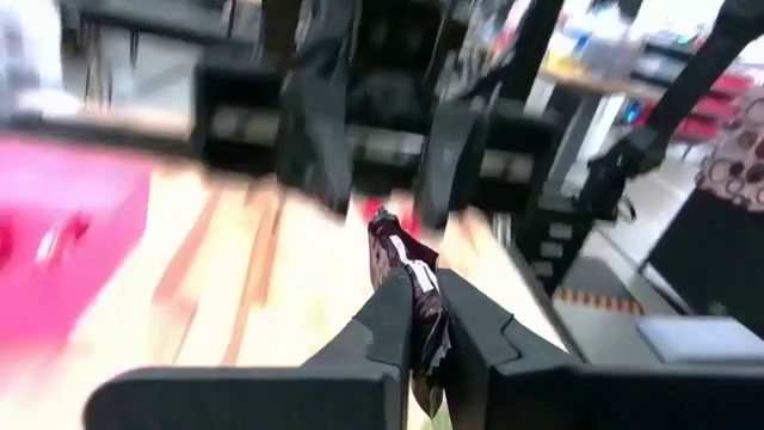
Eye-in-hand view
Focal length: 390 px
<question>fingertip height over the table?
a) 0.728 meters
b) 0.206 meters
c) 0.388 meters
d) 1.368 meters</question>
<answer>b)</answer>
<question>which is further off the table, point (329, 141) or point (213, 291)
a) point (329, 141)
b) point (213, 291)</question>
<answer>a)</answer>
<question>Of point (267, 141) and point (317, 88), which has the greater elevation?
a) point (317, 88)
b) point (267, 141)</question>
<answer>a)</answer>
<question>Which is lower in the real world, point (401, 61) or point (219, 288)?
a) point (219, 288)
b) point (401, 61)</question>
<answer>a)</answer>
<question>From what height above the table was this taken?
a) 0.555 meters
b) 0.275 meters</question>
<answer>b)</answer>
